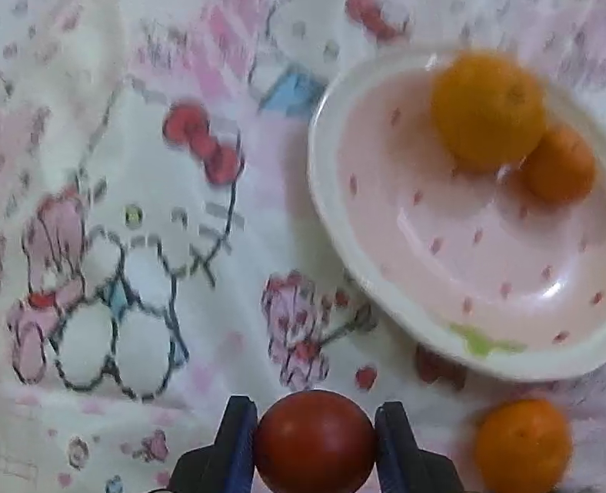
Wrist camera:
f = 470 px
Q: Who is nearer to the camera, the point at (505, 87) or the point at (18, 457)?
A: The point at (18, 457).
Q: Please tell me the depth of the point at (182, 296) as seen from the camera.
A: About 178 mm.
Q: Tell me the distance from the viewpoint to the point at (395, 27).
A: About 281 mm.
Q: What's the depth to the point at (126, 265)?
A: About 175 mm.
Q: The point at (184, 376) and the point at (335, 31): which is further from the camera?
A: The point at (335, 31).
